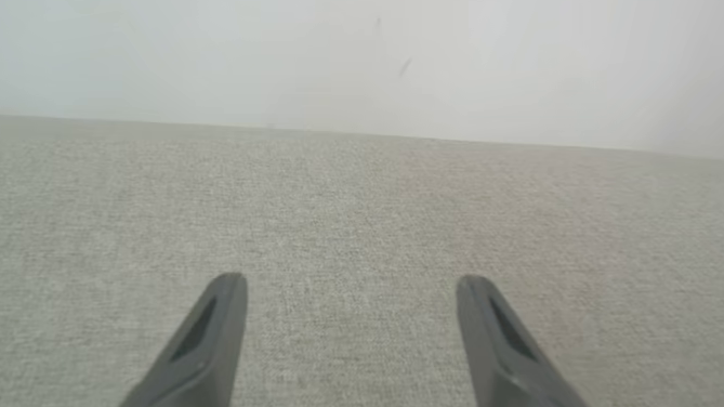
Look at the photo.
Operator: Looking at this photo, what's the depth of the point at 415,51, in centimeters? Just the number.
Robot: 48.9
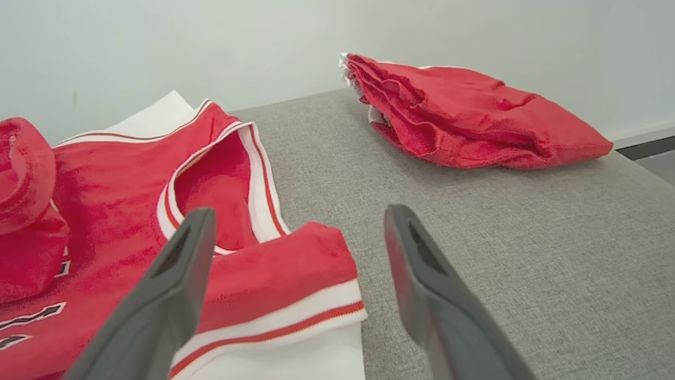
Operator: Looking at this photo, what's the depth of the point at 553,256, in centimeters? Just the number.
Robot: 23.8
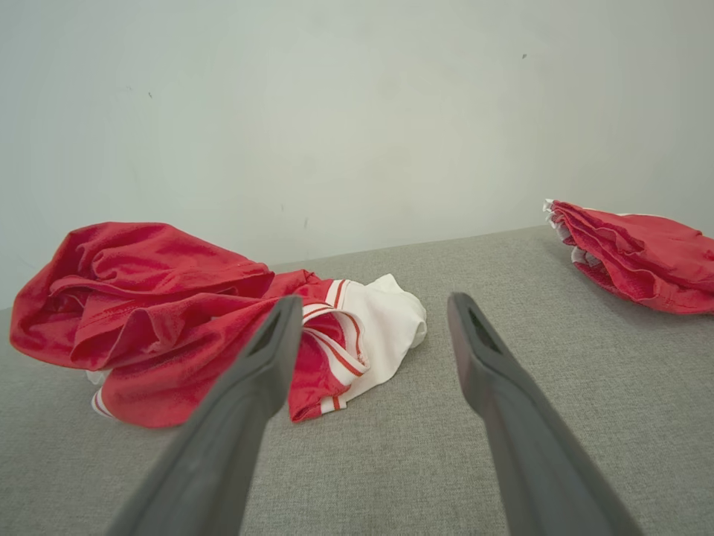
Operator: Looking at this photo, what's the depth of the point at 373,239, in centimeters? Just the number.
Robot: 64.8
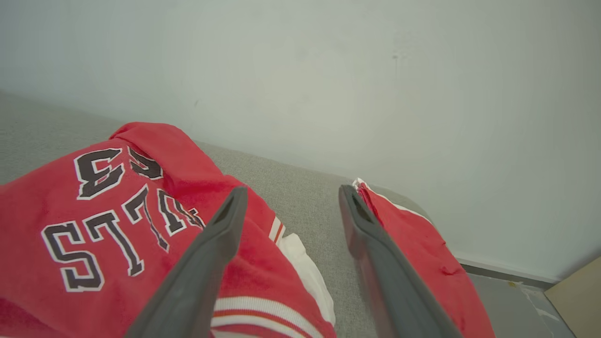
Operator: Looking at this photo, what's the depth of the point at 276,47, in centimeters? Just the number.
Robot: 43.7
